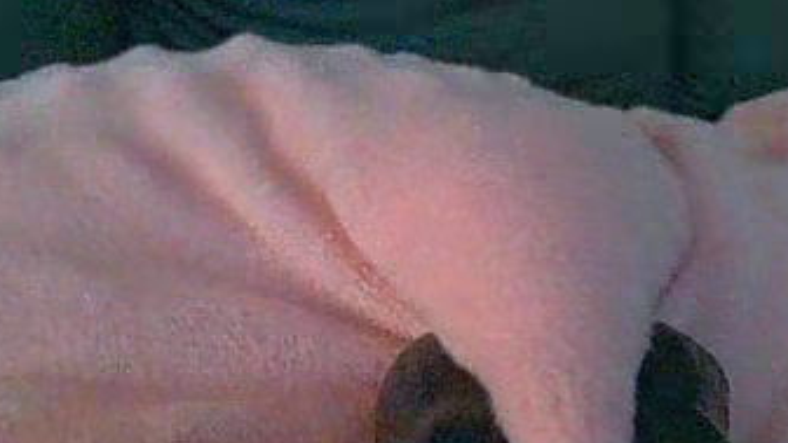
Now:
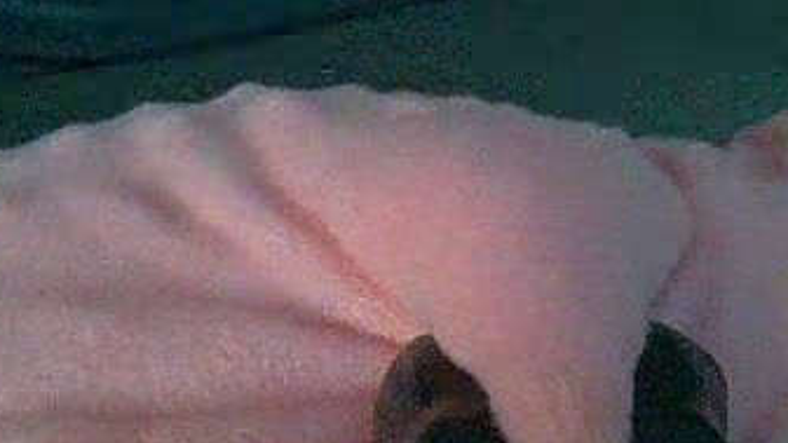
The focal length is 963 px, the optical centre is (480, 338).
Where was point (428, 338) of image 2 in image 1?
moved
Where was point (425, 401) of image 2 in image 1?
on the gripper
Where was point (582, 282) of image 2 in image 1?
moved
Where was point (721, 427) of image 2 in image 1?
on the gripper
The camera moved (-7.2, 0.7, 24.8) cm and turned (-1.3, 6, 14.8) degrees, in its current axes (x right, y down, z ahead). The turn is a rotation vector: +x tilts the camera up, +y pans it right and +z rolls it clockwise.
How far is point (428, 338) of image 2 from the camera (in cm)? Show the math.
Match in image 1: it moved, so can't triangulate
Depth ≈ 8.8 cm
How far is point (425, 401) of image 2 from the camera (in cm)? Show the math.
Match in image 1: it moves with the camera, so can't triangulate
Depth ≈ 7.6 cm
